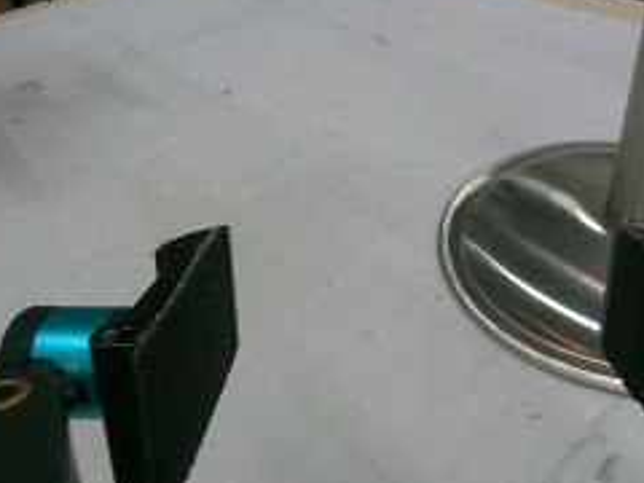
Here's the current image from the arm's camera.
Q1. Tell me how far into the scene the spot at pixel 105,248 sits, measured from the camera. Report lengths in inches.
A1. Estimated at 10.8 inches.

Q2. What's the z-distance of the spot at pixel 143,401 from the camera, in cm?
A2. Close to 6.9 centimeters.

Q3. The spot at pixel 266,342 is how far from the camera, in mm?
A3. That's 216 millimeters.

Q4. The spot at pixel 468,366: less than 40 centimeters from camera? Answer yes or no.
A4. yes

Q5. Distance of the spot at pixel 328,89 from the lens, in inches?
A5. Looks like 14.4 inches.

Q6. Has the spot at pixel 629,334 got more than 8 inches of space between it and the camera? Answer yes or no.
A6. no

